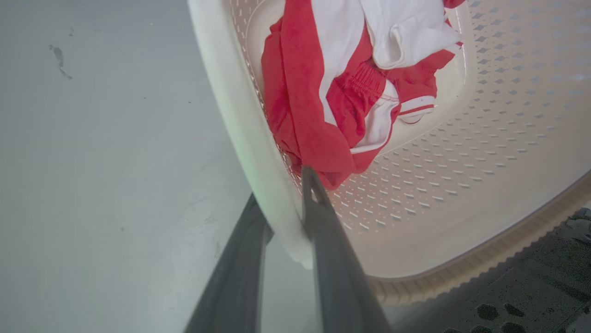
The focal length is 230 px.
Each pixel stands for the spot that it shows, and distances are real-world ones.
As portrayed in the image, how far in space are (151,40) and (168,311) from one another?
12.17 inches

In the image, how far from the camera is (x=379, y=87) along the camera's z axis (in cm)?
23.1

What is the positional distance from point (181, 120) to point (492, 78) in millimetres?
375

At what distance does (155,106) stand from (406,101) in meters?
0.28

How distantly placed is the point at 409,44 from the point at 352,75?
0.06 meters

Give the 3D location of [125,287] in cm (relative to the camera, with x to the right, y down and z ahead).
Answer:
(-20.2, 15.3, 26.0)

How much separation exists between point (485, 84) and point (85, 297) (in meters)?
0.56

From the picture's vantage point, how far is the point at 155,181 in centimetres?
25.5

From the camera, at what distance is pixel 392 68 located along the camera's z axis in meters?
0.24

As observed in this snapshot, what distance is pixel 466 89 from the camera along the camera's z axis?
0.29m

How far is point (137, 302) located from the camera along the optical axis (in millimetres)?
261

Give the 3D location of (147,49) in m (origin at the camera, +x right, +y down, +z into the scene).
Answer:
(-0.157, -0.117, 0.234)

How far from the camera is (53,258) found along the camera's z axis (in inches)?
9.77

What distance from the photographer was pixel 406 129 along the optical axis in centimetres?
28.7

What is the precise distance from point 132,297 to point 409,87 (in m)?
0.41

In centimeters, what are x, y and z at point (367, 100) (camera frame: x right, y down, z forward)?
(7.4, -6.0, 22.9)

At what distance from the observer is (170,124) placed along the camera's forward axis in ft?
0.81

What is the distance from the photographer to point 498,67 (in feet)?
0.86
